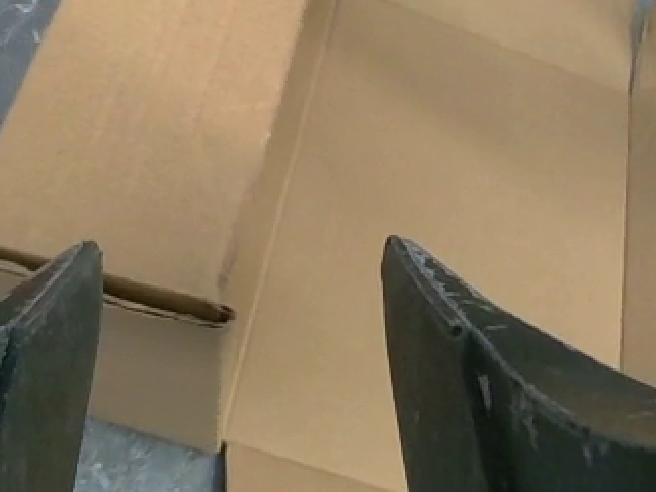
**Question:** Looking at this photo, what's the depth of pixel (x=588, y=189)? In inches, please. Format: JSON
**Answer:** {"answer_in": 17.3}

**Question:** Kindly provide the distance between the paper box at (x=482, y=136) and pixel (x=320, y=132). In inches, please. Format: JSON
**Answer:** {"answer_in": 3.6}

**Question:** Which has the lower depth value, pixel (x=331, y=316) or pixel (x=460, y=43)? Format: JSON
**Answer:** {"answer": "pixel (x=331, y=316)"}

**Question:** is pixel (x=9, y=488) behind pixel (x=501, y=177) depth-wise
Format: JSON
**Answer:** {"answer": false}

**Question:** What's the as-the-crow-flies distance from pixel (x=331, y=316) to pixel (x=501, y=177)? In inches, please. Format: JSON
**Answer:** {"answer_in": 5.0}

